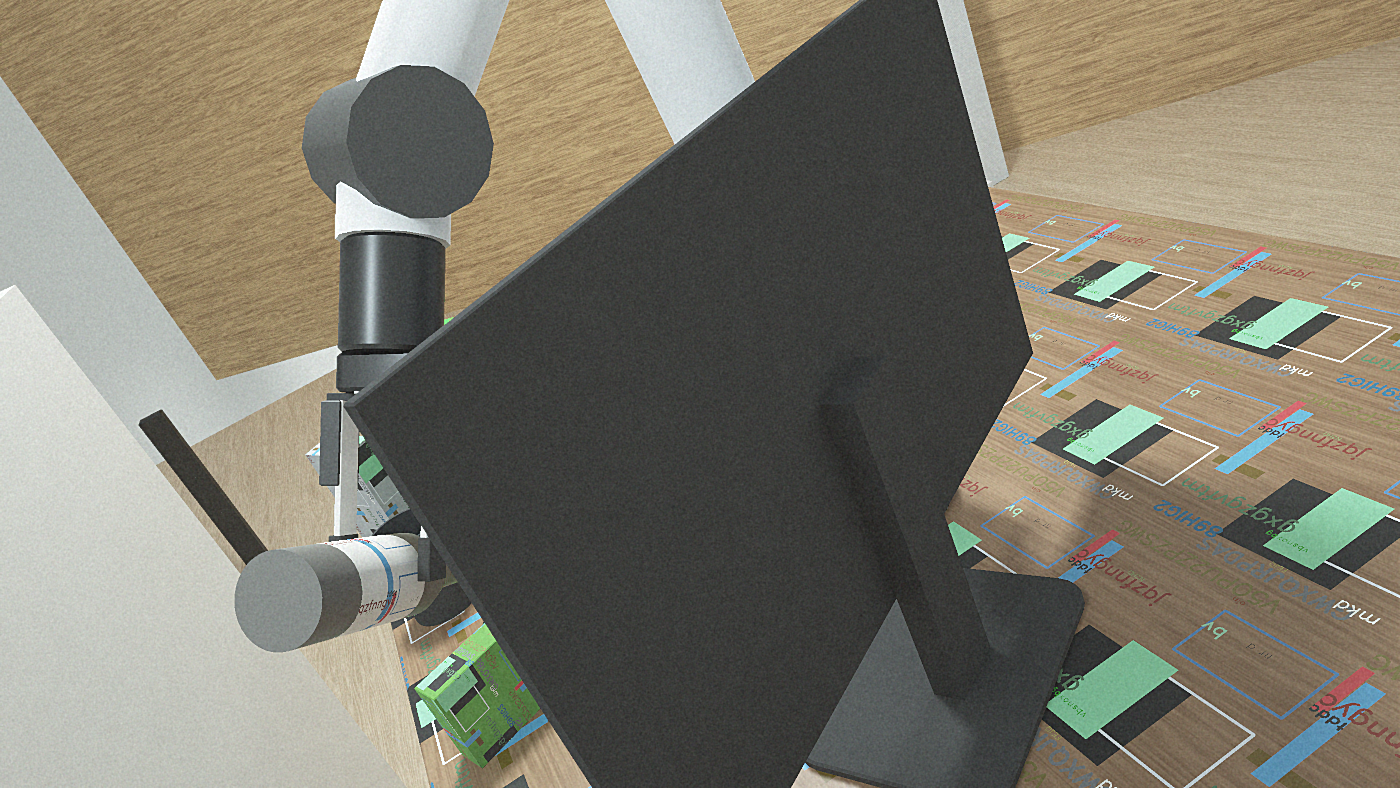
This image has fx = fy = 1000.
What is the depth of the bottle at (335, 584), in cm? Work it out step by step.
Actual size ≈ 12.0 cm
Endpoints: (235, 612), (417, 562)
Size in the image = √((417 − 235)² + (612 − 562)²) = 189 px
Distance from the camera = focal length × actual size ÷ size in the image = 1000 × 12.0 ÷ 189 = 63.5 cm
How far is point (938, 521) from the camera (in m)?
0.709
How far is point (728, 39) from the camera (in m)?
0.747
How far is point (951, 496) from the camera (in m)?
0.785
